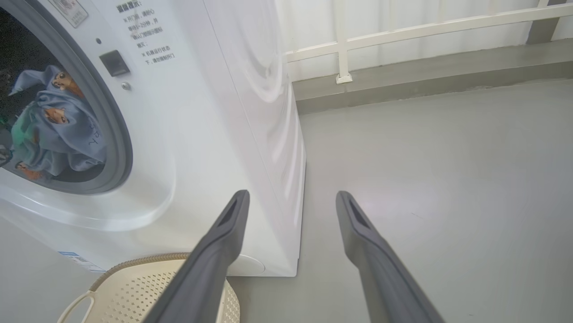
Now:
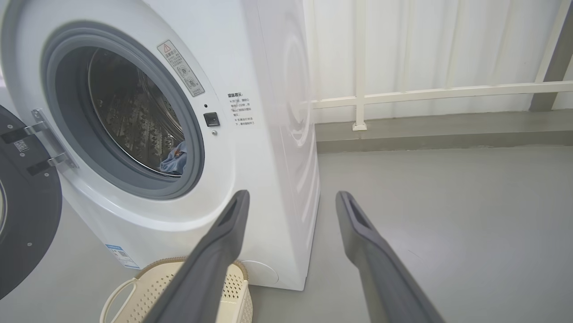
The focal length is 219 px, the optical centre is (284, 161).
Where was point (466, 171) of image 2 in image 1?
[465, 115]
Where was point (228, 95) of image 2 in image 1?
[118, 8]
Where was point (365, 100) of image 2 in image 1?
[348, 45]
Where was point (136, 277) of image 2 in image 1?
[92, 289]
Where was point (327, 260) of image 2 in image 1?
[320, 234]
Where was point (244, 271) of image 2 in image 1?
hidden
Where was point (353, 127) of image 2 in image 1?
[337, 80]
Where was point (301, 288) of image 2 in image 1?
[292, 273]
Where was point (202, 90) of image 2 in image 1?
[85, 14]
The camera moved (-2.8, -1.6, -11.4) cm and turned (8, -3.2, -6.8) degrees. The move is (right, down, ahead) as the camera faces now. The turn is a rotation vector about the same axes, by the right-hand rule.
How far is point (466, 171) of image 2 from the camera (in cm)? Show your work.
Match in image 1: (465, 115)
Lens distortion: too large to triangulate
Depth: about 82.4 cm
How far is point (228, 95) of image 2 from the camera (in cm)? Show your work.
Match in image 1: (118, 8)
Lens distortion: too large to triangulate
Depth: about 29.5 cm
